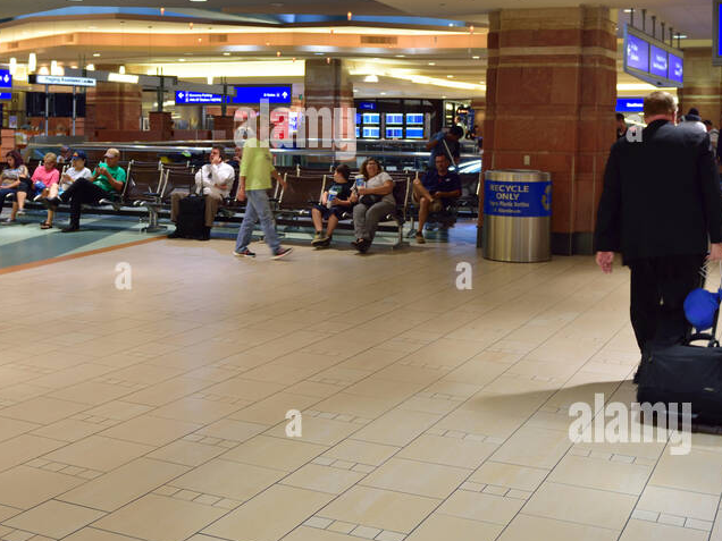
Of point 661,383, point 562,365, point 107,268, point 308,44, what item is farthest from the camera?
point 308,44

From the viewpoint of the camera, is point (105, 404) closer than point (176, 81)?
Yes

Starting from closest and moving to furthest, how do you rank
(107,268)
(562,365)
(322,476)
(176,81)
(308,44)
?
(322,476)
(562,365)
(107,268)
(308,44)
(176,81)

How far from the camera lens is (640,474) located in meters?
4.62

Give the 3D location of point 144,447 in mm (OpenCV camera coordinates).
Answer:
(-1045, 848, 4810)

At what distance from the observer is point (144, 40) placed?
25.9 m

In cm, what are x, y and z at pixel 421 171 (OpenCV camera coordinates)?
(87, -143, 1432)

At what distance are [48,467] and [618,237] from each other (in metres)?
3.35

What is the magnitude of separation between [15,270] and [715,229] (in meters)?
7.25

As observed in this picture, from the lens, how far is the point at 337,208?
1246 cm

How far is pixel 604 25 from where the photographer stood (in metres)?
12.7

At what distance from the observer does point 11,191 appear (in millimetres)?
15090

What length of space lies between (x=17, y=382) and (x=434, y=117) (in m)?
18.8

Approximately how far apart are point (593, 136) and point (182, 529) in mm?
10035

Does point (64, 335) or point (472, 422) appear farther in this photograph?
point (64, 335)

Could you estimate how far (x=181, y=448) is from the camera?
189 inches

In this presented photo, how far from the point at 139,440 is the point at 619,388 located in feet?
9.53

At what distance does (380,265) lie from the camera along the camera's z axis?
11.2 meters

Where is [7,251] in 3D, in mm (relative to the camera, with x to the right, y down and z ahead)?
(-4249, -229, 11691)

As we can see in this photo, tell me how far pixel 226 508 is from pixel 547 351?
3579 millimetres

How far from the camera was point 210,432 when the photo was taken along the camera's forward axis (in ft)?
16.6

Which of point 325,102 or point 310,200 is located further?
point 325,102

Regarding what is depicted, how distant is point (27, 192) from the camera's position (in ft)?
49.8
